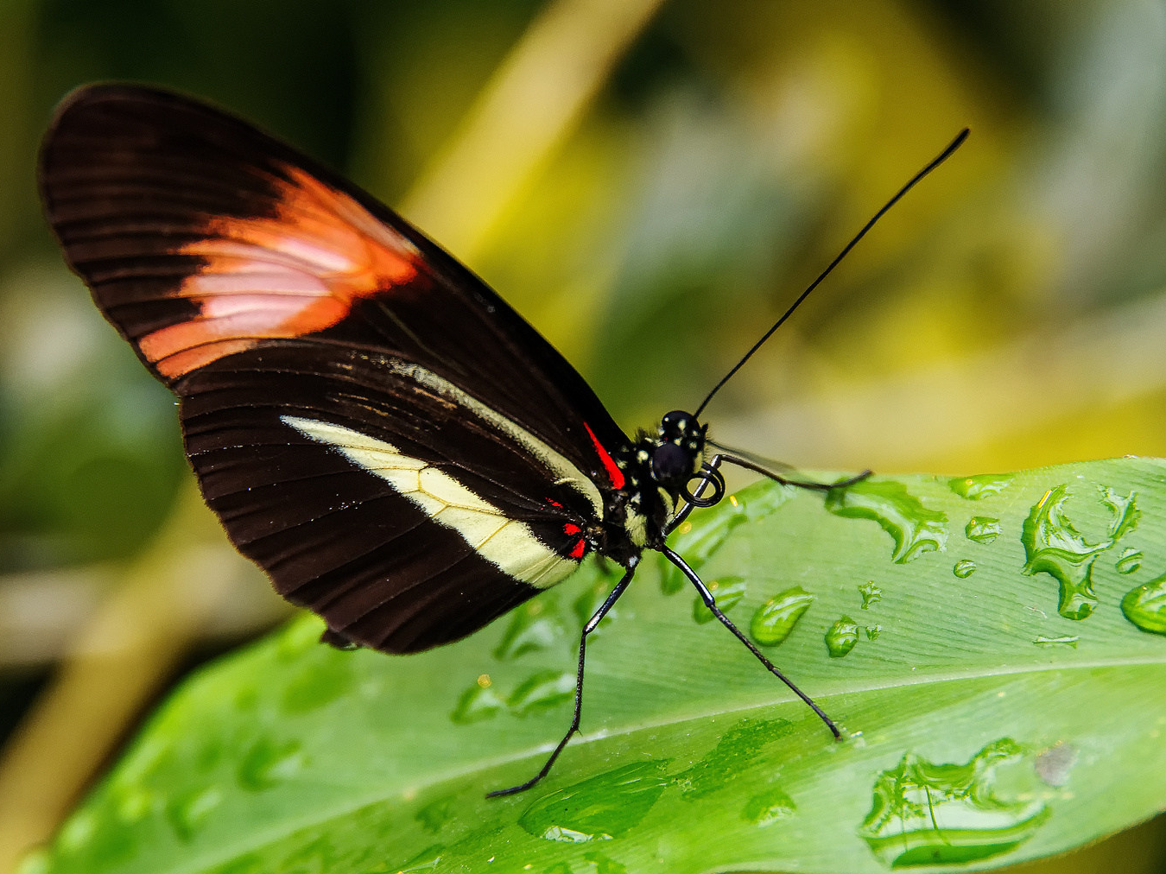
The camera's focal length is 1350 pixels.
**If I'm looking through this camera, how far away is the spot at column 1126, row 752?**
54 mm.

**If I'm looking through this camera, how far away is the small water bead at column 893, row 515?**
67 mm.

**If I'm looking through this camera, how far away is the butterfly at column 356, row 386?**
78 mm.

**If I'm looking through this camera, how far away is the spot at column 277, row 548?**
77 mm.

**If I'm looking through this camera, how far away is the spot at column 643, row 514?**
76 mm.

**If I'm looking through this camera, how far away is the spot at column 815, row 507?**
71 mm.

